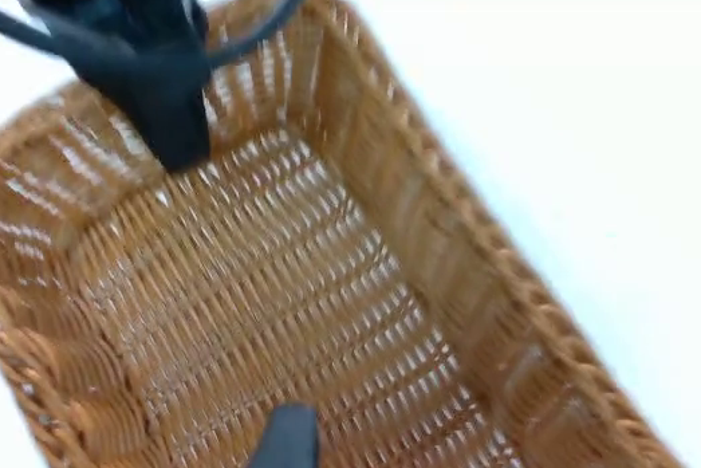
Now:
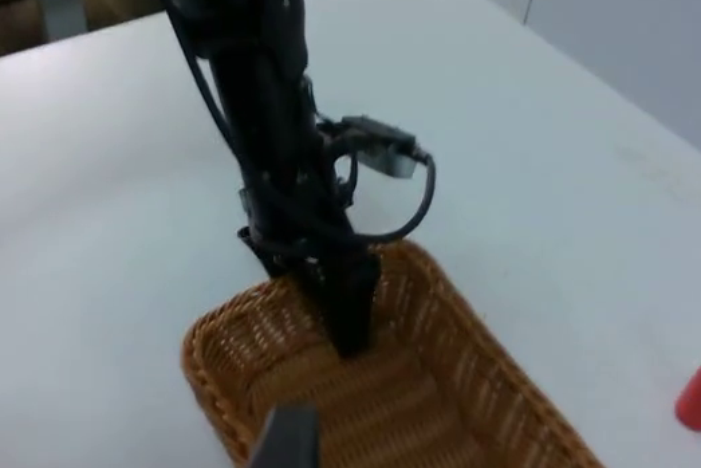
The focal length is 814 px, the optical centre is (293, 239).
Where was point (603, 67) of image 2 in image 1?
out of view
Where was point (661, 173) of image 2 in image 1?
out of view
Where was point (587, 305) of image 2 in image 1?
out of view
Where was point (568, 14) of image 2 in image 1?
out of view
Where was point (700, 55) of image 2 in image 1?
out of view
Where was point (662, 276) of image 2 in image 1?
out of view
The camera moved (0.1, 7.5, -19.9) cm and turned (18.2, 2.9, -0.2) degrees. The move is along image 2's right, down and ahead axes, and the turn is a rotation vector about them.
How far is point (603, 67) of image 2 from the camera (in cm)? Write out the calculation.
Match in image 1: out of view, so can't triangulate
Estimated depth ≈ 86.4 cm
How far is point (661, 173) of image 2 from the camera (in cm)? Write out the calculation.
Match in image 1: out of view, so can't triangulate
Estimated depth ≈ 76.8 cm
